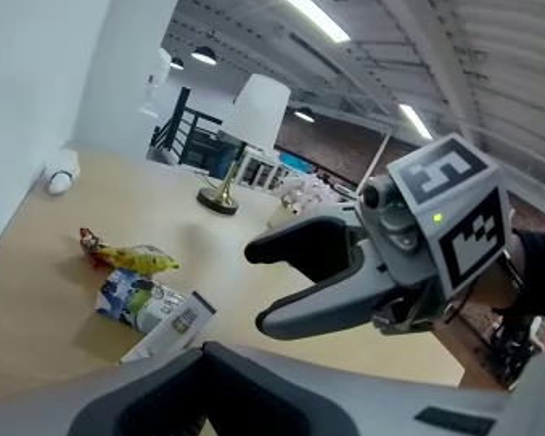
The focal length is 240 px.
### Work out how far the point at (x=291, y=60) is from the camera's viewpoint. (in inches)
I'd estimate 190.1 in.

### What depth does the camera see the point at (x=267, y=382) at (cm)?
It's roughly 6.8 cm from the lens.

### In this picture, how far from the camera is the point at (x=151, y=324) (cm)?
Maybe 22.3 cm.

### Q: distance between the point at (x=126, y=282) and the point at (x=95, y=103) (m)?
About 0.952 m.

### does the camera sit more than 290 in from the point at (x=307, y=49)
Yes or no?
no

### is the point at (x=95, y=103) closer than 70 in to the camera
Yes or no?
yes

